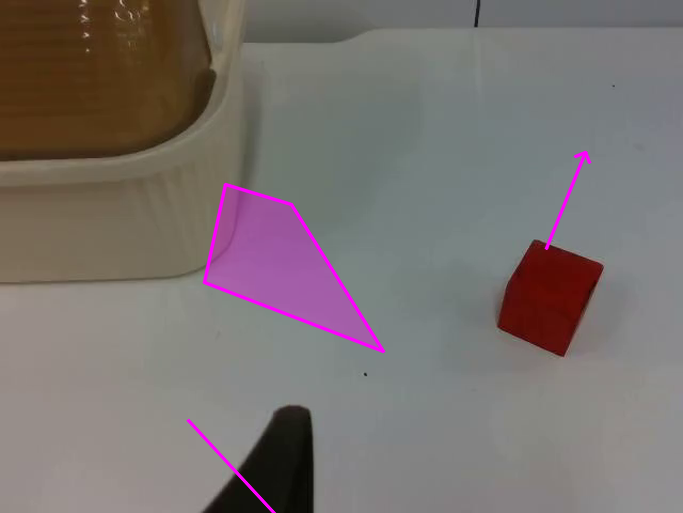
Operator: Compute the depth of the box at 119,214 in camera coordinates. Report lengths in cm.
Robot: 43.9
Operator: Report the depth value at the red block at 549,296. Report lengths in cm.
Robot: 41.9
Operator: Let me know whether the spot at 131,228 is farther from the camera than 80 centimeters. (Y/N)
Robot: N.
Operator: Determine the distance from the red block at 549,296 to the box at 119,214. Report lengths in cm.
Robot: 28.9
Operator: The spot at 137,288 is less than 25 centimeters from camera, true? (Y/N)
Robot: N.
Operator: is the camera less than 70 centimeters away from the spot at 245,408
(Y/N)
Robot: Y.
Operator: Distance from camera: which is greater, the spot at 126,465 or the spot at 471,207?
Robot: spot at 471,207
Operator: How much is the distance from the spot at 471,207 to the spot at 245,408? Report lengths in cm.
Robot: 25.2
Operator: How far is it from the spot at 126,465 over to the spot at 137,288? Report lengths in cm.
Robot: 14.6
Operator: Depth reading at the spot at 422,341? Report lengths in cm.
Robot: 45.7
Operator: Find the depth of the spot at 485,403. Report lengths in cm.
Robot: 42.3
